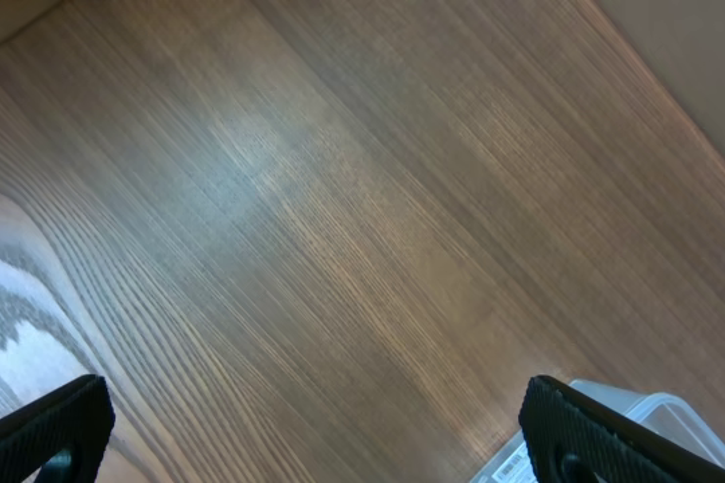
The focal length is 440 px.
To point right at the container at (661,411), the image-frame shift for the gripper is down.
Ignoring sideways offset, the container at (661,411) is ahead of the fingertips along the gripper's axis by 16.4 centimetres.
The TCP must translate sideways to align with the container at (661,411), by 25.4 centimetres to the right.
